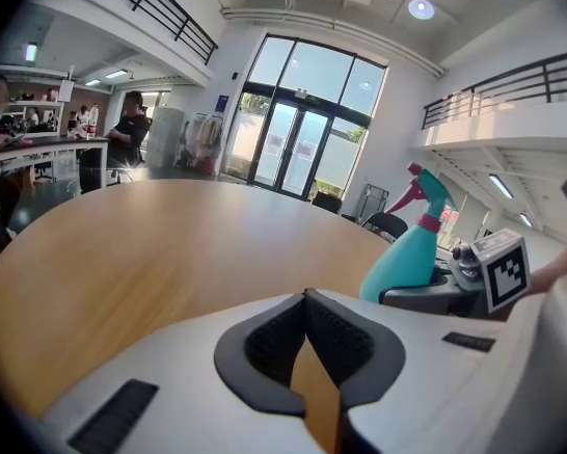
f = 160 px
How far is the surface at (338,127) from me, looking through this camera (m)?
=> Approx. 3.13 m.
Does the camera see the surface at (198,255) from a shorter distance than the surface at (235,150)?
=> Yes.
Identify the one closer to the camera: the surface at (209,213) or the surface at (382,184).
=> The surface at (209,213).
